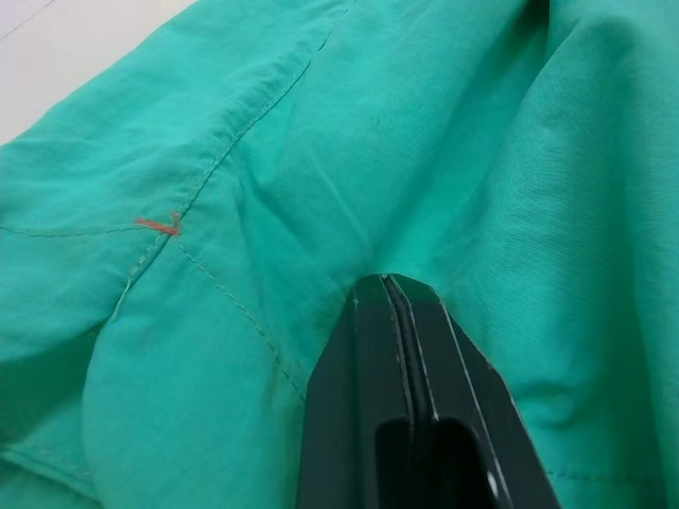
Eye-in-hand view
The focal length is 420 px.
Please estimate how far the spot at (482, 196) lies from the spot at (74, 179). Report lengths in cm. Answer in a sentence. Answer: That's roughly 9.5 cm.
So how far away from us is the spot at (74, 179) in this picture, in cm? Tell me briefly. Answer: About 9.7 cm.
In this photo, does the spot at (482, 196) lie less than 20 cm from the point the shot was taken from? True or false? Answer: true
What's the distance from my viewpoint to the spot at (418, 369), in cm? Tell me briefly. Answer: About 6.2 cm.
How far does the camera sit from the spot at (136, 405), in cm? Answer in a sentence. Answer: The camera is 6.9 cm from the spot at (136, 405).
